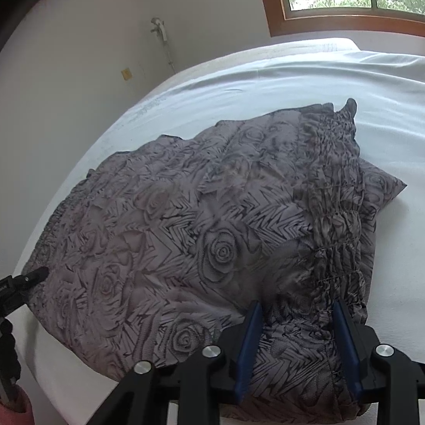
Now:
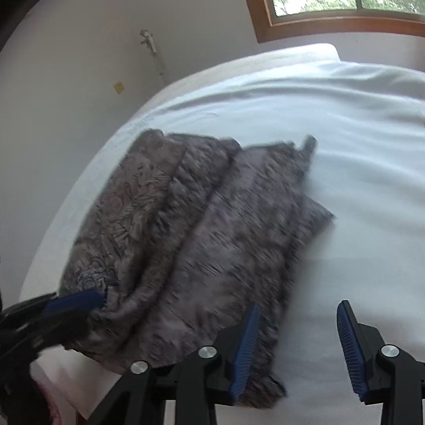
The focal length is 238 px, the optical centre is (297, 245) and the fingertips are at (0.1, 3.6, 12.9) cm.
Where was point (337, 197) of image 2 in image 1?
[405, 169]
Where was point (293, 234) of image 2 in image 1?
[364, 197]
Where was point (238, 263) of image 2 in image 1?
[307, 228]
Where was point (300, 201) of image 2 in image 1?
[363, 163]
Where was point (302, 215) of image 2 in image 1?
[370, 177]
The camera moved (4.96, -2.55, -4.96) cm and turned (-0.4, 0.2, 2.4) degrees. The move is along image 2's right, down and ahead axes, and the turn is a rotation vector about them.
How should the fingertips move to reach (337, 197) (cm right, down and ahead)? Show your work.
Match in image 1: (405, 169)
Lens distortion: too large to triangulate
Depth ≈ 23.0 cm
Right of the camera ≈ 3.9 cm
Down from the camera ≈ -4.8 cm
From the fingertips = (right, down, depth) - fingertips = (3.9, -4.8, 23.0) - (0.1, 3.6, 12.9) = (3.8, -8.4, 10.1) cm
Between the fingers? no
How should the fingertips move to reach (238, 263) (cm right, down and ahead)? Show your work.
Match in image 1: (307, 228)
Lens distortion: small
Corrected for the turn = (307, 228) rotated by (0.4, -0.2, -2.4) degrees = (305, 226)
Parallax in x = 305 - 238 = 67 px
Pixels from centre = 305 - 297 = 8 px
Depth = (focal length × move right - pixels from centre × move ahead) / parallax = (238 × 4.96 - 8 × (-4.96)) / 67 = (1180.48 - (-39.68)) / 67 = 1220.16 / 67 = 18.2 cm
Right of the camera ≈ -4.6 cm
Down from the camera ≈ 1.5 cm
From the fingertips = (right, down, depth) - fingertips = (-4.6, 1.5, 18.2) - (0.1, 3.6, 12.9) = (-4.7, -2.1, 5.3) cm
Between the fingers? no
